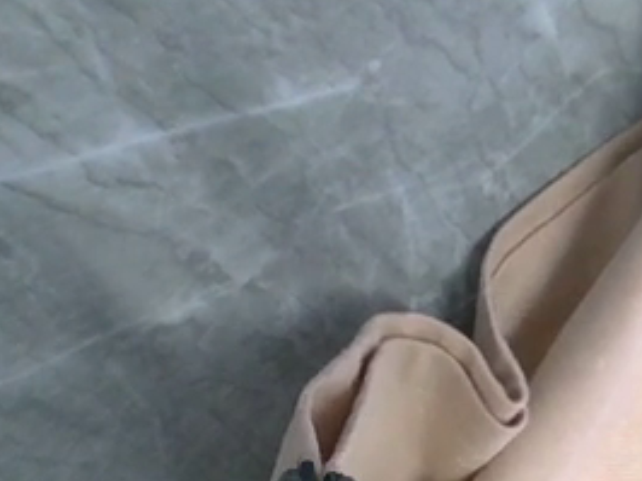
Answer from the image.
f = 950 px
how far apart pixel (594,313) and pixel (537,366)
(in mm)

20

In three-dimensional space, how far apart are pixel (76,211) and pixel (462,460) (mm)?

106

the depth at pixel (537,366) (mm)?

233

